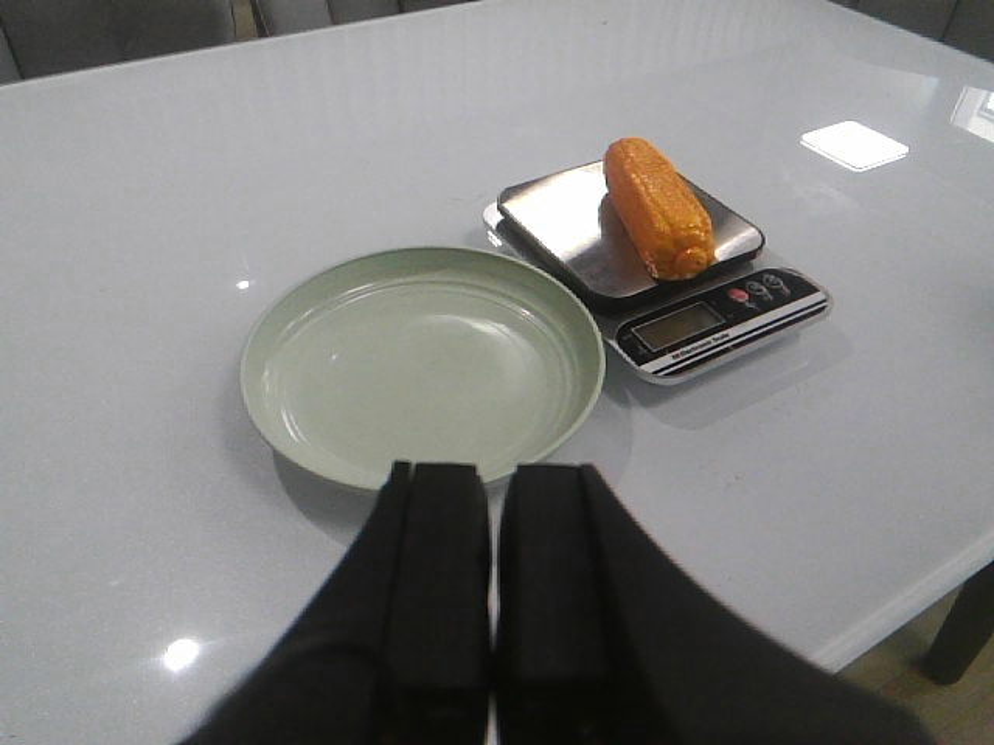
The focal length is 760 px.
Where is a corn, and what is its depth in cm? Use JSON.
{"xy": [663, 218], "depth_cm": 43.9}
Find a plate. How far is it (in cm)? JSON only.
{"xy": [423, 356], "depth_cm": 44.8}
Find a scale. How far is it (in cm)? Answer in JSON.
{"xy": [677, 329], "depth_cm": 44.3}
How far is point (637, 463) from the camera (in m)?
0.40
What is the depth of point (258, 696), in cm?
6.7
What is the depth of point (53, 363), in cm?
45.6
